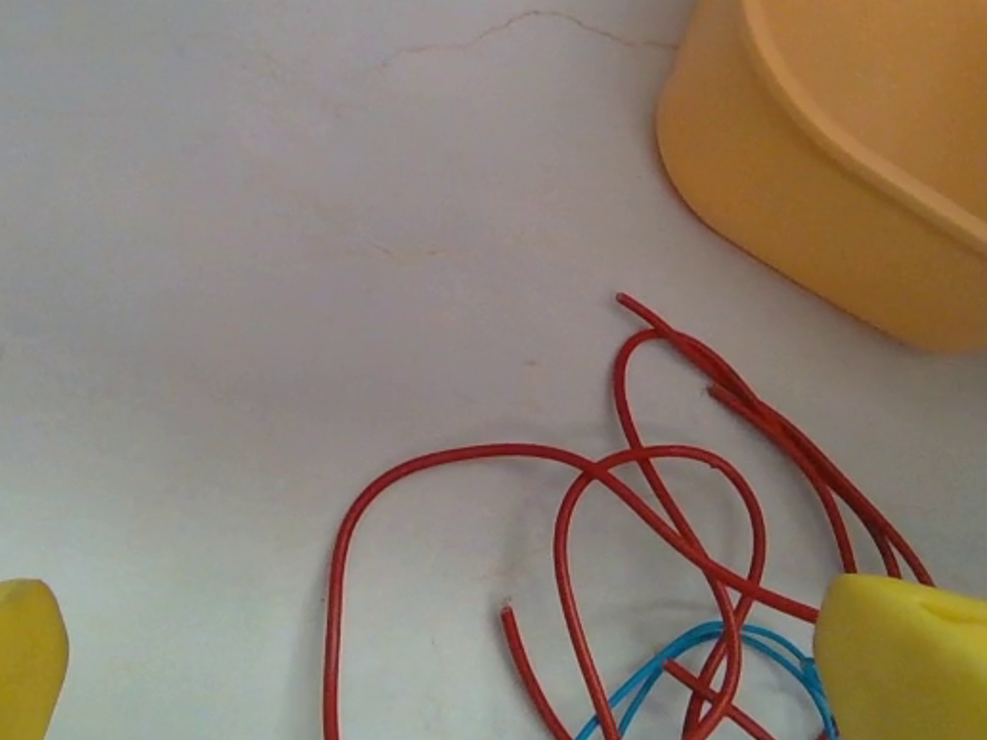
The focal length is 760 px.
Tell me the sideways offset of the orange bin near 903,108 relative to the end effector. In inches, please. Right by 7.2 inches.
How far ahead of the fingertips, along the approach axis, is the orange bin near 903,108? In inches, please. 9.2 inches.
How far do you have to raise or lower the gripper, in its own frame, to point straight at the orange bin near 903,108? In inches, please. Up by 1.1 inches.
